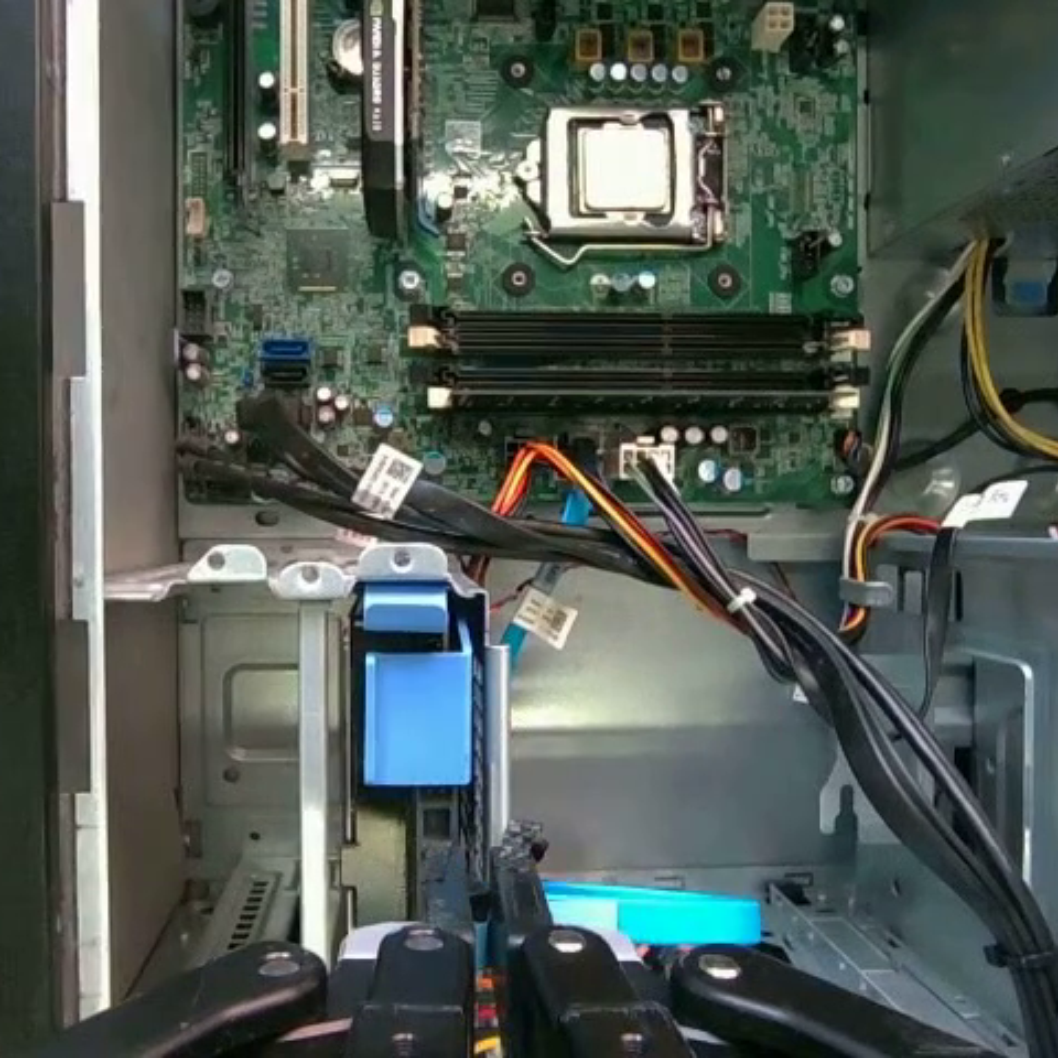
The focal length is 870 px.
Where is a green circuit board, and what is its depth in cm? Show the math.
Location: (281, 258)
Edge pixels: (181, 253), (856, 253)
Apparent span = 856 − 181 = 675 px
True span ≈ 24.5 cm
Depth = focal length × true span ÷ apparent span = 870 × 24.5 ÷ 675 = 31.6 cm
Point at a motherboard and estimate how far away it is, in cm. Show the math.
Location: (486, 225)
Edge pixels: (181, 253), (856, 253)
Apparent span = 856 − 181 = 675 px
True span ≈ 24.5 cm
Depth = focal length × true span ÷ apparent span = 870 × 24.5 ÷ 675 = 31.6 cm
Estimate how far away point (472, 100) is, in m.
0.311
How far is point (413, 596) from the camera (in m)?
0.170
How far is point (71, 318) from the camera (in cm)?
15.7
